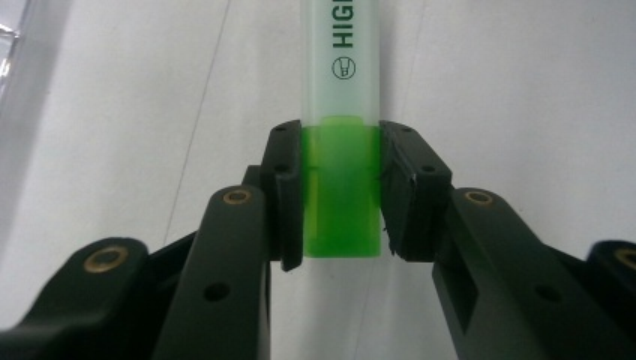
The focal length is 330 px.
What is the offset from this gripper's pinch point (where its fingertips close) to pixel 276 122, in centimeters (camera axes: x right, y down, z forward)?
(-2.4, -2.2, 4.1)

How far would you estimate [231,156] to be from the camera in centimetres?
14.8

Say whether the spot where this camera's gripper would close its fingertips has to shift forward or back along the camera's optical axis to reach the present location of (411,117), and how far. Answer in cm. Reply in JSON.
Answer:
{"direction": "forward", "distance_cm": 3.8}

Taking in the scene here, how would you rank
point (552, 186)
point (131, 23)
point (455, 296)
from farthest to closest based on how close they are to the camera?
point (131, 23)
point (552, 186)
point (455, 296)

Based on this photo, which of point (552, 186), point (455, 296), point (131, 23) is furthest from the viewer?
point (131, 23)

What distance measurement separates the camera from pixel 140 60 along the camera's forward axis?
0.512 feet

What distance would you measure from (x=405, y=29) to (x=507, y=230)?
116mm

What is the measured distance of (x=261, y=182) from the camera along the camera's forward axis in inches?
3.22

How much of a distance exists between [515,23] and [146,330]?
181 mm

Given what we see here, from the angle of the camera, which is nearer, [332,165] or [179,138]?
[332,165]

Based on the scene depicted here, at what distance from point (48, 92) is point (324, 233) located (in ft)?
0.52

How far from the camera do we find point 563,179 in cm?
13.8

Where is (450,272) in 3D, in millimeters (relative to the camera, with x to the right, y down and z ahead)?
(32, 22, 78)

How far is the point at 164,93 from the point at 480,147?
0.482ft

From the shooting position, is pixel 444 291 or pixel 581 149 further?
pixel 581 149

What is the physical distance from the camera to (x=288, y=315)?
138mm

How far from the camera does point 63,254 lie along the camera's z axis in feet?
0.49

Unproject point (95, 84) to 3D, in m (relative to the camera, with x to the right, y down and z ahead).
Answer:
(-0.108, -0.046, 0.156)

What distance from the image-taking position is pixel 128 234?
0.487 feet

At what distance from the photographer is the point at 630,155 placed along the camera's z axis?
138 mm

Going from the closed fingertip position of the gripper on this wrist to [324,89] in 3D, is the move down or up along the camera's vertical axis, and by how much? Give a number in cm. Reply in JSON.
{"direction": "up", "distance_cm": 2.3}

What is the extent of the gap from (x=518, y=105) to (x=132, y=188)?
0.18 m

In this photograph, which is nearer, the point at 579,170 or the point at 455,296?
the point at 455,296

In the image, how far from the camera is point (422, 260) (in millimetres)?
88

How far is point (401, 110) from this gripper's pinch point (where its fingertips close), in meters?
0.06

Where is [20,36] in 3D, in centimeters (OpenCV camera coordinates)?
(-14.8, -7.2, 16.2)

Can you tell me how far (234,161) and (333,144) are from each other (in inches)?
2.58
